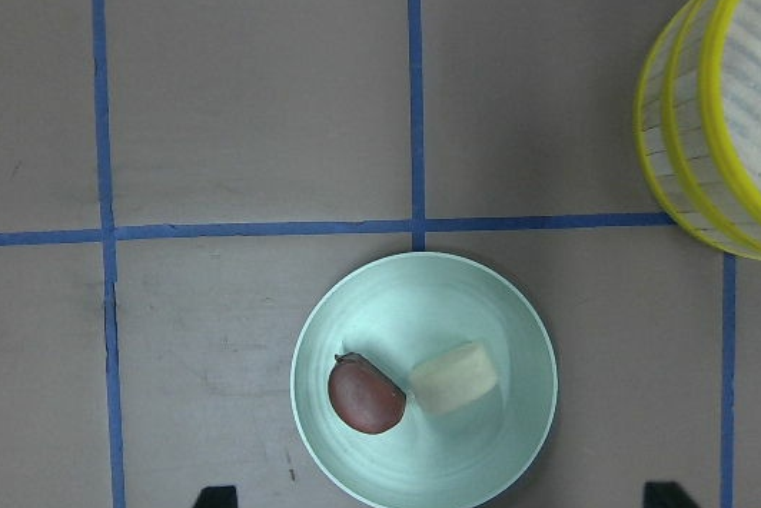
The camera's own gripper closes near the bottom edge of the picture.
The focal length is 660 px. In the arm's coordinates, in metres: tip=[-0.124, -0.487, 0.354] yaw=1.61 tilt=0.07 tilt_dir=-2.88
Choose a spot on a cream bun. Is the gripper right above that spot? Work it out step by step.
Cream bun: pixel (454, 378)
Going straight down, the gripper lands at: (407, 317)
Offset right in the image ~ 0.032 m
Offset up in the image ~ -0.040 m
Image right, in the arm's axes = (cos(yaw), sin(yaw)) = (cos(1.61), sin(1.61)) = (-0.039, 0.999)
Image up, in the arm's axes = (-sin(yaw), cos(yaw)) = (-0.999, -0.039)
Move = offset right * image right + offset up * image up = 0.032 * (-0.039, 0.999) + (-0.040) * (-0.999, -0.039) = (0.039, 0.034) m
Target = tip + move = (-0.124, -0.487) + (0.039, 0.034) = (-0.085, -0.453) m
Length of the move = sqrt(0.039**2 + 0.034**2) = 0.052 m
Lined up (within 0.02 m)? 0.052 >= 0.02, so no
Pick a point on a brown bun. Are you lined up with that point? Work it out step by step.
Brown bun: pixel (368, 397)
Going straight down, the gripper lands at: (407, 317)
Offset right in the image ~ -0.030 m
Offset up in the image ~ -0.053 m
Image right, in the arm's axes = (cos(yaw), sin(yaw)) = (cos(1.61), sin(1.61)) = (-0.039, 0.999)
Image up, in the arm's axes = (-sin(yaw), cos(yaw)) = (-0.999, -0.039)
Move = offset right * image right + offset up * image up = -0.030 * (-0.039, 0.999) + (-0.053) * (-0.999, -0.039) = (0.054, -0.028) m
Target = tip + move = (-0.124, -0.487) + (0.054, -0.028) = (-0.070, -0.515) m
Length of the move = sqrt(0.054**2 + (-0.028)**2) = 0.061 m
Lined up (within 0.02 m)? 0.061 >= 0.02, so no
